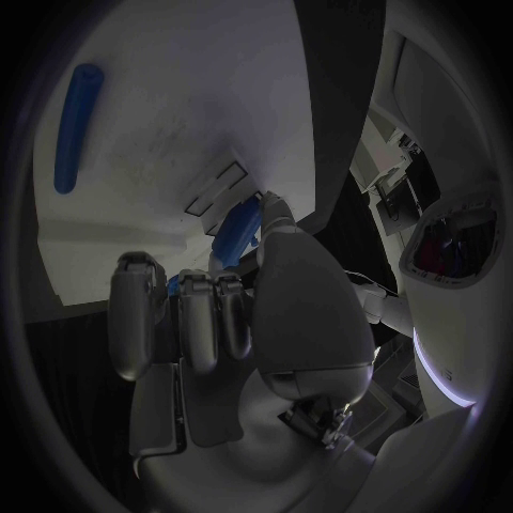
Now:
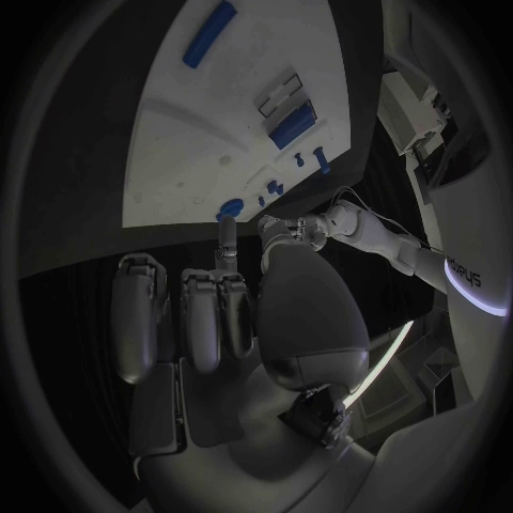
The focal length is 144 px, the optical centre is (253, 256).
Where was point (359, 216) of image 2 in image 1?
hidden
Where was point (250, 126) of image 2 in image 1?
[183, 220]
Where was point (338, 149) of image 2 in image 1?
[299, 215]
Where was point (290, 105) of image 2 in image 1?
[231, 198]
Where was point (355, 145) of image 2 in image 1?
[318, 205]
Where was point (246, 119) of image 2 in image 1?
[175, 214]
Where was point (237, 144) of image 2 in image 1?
[169, 241]
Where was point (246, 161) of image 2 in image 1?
[186, 248]
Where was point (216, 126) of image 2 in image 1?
[136, 228]
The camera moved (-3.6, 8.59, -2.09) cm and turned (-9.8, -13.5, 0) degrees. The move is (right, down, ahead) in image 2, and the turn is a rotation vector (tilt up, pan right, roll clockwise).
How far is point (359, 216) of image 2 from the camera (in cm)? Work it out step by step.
Same point in image 1: hidden, so can't triangulate
Depth by eye ≈ 37.4 cm
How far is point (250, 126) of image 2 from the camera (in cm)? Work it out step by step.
Same point in image 1: (183, 220)
Lens distortion: too large to triangulate
Depth by eye ≈ 16.4 cm
